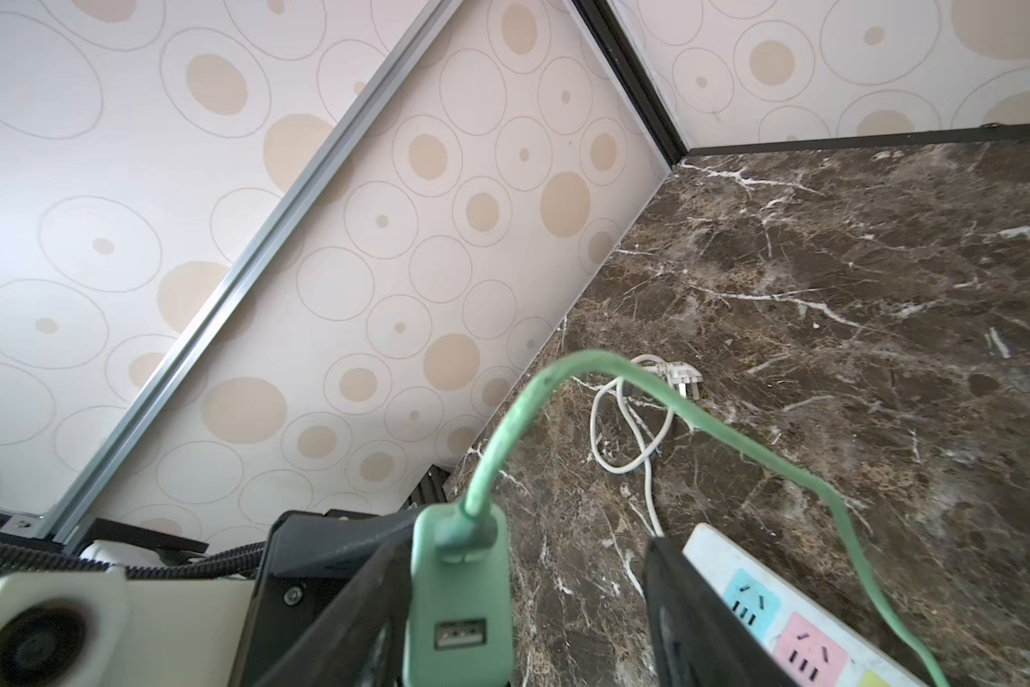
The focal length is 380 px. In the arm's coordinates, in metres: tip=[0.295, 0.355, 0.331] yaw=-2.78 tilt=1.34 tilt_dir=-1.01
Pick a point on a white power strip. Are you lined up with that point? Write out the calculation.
White power strip: pixel (817, 650)
Spot straight below the gripper: (529, 560)
Error right in the picture ≈ 0.003 m
Error up in the picture ≈ 0.020 m (measured in the arm's xy plane; from this camera angle, the point appears below the landing spot)
Picture right, in the arm's axes = (cos(yaw), sin(yaw)) = (cos(-2.78), sin(-2.78)) = (-0.935, -0.354)
Picture up, in the arm's axes = (-sin(yaw), cos(yaw)) = (0.354, -0.935)
Move = error right · picture right + error up · picture up = 0.003 · (-0.935, -0.354) + 0.020 · (0.354, -0.935) = (0.004, -0.020) m
New position = tip + move = (0.295, 0.355) + (0.004, -0.020) = (0.299, 0.335) m
Length of the move = √(0.004² + (-0.020)²) = 0.02040 m
Lined up (within 0.02 m)? 0.02040 ≥ 0.02, so no
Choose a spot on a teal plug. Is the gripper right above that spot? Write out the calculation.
Teal plug: pixel (458, 650)
Spot straight below the gripper: (529, 560)
Error right in the picture ≈ -0.015 m
Error up in the picture ≈ -0.016 m
Picture right, in the arm's axes = (cos(yaw), sin(yaw)) = (cos(-2.78), sin(-2.78)) = (-0.935, -0.354)
Picture up, in the arm's axes = (-sin(yaw), cos(yaw)) = (0.354, -0.935)
Move = error right · picture right + error up · picture up = -0.015 · (-0.935, -0.354) + (-0.016) · (0.354, -0.935) = (0.008, 0.020) m
New position = tip + move = (0.295, 0.355) + (0.008, 0.020) = (0.303, 0.375) m
Length of the move = √(0.008² + 0.020²) = 0.022 m
Lined up (within 0.02 m)? 0.022 ≥ 0.02, so no
